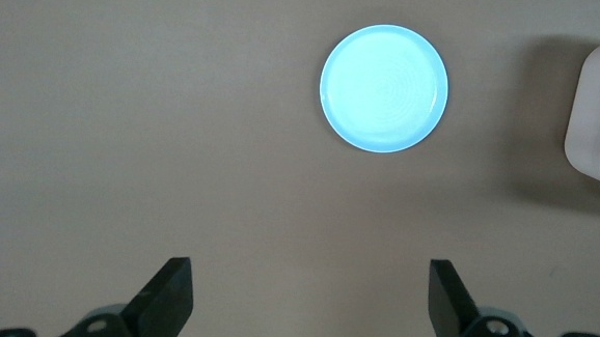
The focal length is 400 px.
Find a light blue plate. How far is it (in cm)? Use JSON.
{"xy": [384, 87], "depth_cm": 59.9}
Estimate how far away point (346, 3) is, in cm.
59.5
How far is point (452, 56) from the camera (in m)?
0.60
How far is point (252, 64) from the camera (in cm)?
60.5
